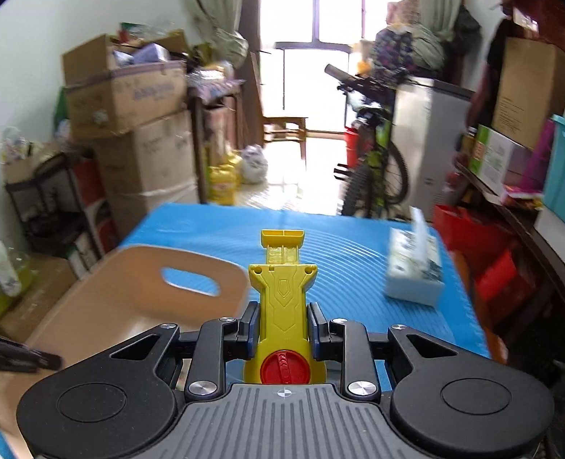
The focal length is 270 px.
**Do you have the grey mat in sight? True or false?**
False.

